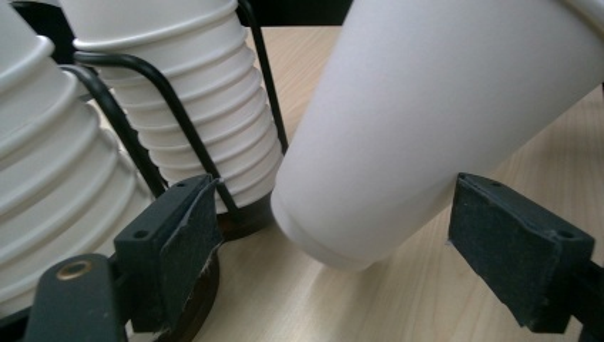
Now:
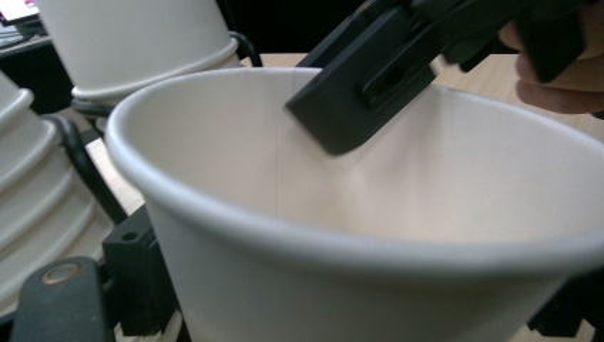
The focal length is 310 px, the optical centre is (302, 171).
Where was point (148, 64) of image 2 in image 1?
[158, 16]
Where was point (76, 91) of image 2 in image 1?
[79, 43]
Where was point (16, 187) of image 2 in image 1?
[51, 133]
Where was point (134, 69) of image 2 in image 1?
[144, 20]
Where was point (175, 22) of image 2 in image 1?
out of view
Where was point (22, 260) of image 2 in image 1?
[63, 204]
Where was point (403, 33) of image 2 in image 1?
out of view
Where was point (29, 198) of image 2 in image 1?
[63, 145]
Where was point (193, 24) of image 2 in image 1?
out of view
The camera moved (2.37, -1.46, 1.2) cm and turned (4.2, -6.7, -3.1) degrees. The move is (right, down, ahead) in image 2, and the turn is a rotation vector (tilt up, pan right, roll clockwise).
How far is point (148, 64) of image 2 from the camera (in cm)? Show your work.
Same point in image 1: (158, 16)
Lens distortion: small
With the camera's turn undone = (158, 16) rotated by (-4.2, 6.7, 3.1) degrees = (211, 43)
Shift in x = 211 - 148 = 63 px
Pixels from centre = 211 - 302 = -91 px
Depth = (focal length * move right - pixels from centre * move ahead) / shift = (310 * 2.37 - (-91) * 1.2) / 63 = (734.7 - (-109.2)) / 63 = 843.9 / 63 = 13.4 cm
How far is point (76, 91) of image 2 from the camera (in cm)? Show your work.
Same point in image 1: (79, 43)
Lens distortion: small
With the camera's turn undone = (79, 43) rotated by (-4.2, 6.7, 3.1) degrees = (141, 67)
Shift in x = 141 - 76 = 65 px
Pixels from centre = 141 - 302 = -161 px
Depth = (focal length * move right - pixels from centre * move ahead) / shift = (310 * 2.37 - (-161) * 1.2) / 65 = (734.7 - (-193.2)) / 65 = 927.9 / 65 = 14.3 cm
